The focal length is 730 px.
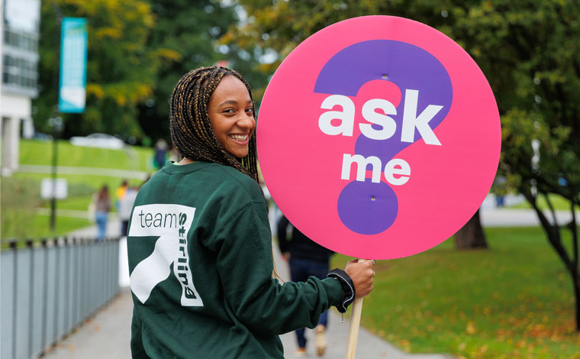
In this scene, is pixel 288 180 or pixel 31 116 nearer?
pixel 288 180

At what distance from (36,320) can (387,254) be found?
5.41m

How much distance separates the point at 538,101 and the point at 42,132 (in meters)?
48.4

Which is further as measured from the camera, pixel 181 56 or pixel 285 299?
pixel 181 56

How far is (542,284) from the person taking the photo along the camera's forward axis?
1341 cm

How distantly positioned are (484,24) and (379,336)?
4.30 metres

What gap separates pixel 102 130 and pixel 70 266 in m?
40.7

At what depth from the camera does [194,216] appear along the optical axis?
7.61 feet

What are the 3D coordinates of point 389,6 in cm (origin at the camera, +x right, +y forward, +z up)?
(128, 940, 222)

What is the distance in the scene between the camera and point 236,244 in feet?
7.35

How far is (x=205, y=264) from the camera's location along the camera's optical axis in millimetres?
2322

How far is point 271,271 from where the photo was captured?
7.49 ft

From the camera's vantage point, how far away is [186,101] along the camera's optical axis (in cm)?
252

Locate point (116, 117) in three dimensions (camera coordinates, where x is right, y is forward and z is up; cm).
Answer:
(-1114, 4688, 399)

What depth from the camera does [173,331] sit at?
2371mm

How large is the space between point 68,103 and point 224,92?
22243mm

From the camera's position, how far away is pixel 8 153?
40.9 meters

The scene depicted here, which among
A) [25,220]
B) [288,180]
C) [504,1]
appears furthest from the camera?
[25,220]

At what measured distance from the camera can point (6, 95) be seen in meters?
41.0

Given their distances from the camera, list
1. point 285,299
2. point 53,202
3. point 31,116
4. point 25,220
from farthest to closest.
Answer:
point 31,116
point 53,202
point 25,220
point 285,299

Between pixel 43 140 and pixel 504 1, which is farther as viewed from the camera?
pixel 43 140

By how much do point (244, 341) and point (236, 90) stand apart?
0.85 metres

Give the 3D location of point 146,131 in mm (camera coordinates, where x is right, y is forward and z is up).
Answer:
(-11408, 57938, 3783)
